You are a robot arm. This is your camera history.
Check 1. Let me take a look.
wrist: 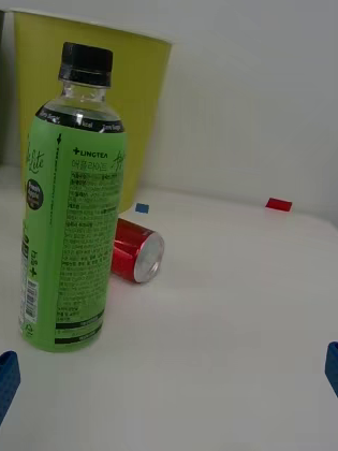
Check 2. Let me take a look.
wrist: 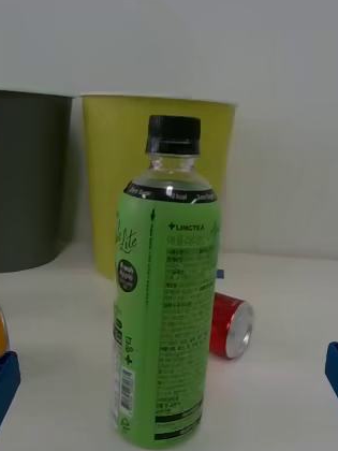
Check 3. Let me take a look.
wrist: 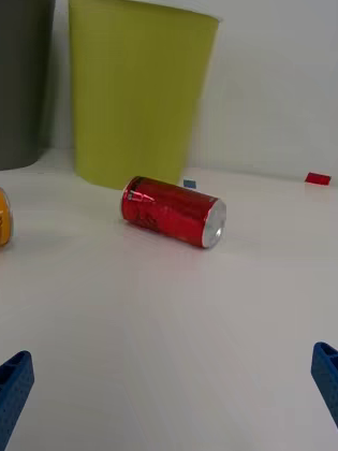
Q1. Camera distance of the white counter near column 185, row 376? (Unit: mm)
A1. The camera is 264mm from the white counter near column 185, row 376.

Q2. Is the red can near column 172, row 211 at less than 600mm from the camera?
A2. Yes.

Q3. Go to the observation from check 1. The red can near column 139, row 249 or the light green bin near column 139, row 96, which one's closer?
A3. Closer: the red can

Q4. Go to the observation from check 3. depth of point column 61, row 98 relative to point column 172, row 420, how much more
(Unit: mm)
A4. The gap is 439mm.

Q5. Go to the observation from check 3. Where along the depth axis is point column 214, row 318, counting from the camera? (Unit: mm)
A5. I'd estimate 328mm.

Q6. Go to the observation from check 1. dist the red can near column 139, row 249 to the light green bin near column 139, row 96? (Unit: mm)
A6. Best guess: 217mm.

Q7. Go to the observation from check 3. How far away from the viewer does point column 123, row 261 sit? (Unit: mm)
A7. Its depth is about 393mm.

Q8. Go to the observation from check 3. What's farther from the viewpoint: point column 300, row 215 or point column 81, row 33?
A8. Point column 300, row 215 is deeper.

